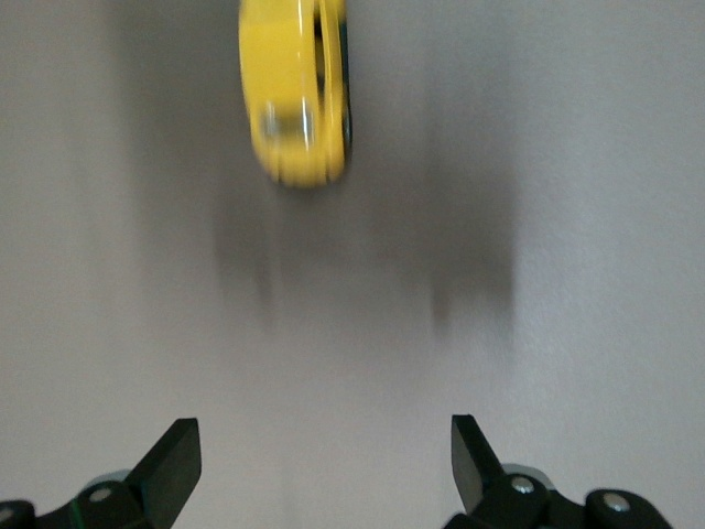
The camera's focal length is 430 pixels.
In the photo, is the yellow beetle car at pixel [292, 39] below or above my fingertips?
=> above
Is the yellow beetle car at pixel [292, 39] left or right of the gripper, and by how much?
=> left by 0.6 inches
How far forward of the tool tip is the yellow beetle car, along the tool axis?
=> 1.2 inches
